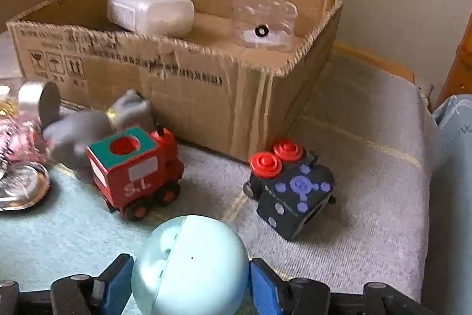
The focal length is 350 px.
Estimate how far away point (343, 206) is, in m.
0.224
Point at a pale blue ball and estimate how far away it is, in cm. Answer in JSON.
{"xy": [192, 267], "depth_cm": 12.9}
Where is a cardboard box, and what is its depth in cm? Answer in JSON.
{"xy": [222, 96], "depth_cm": 21.2}
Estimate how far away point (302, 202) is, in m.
0.192
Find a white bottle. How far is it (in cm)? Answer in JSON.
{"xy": [137, 10], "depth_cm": 32.5}
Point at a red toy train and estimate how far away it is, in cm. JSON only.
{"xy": [137, 169], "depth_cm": 18.9}
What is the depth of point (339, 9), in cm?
31.1
